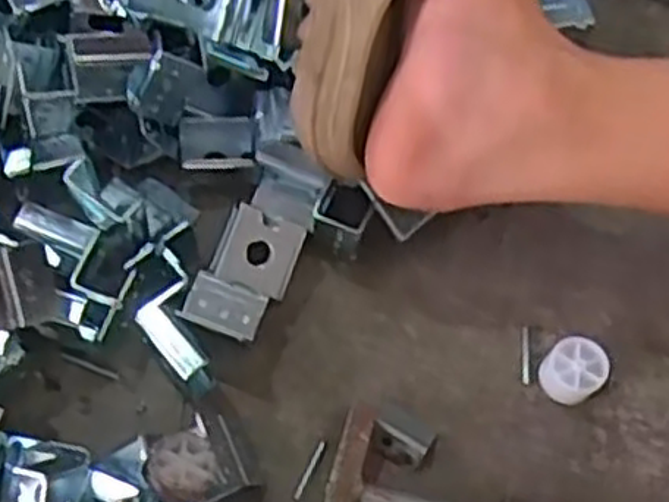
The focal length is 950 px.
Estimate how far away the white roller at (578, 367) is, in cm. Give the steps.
Edges: (537, 371), (610, 371)
Physical span ≈ 4.4 cm
Span in the image = 610 - 537 = 73 px
Depth = focal length * physical span / span in the image = 950 * 4.4 / 73 = 57.3 cm
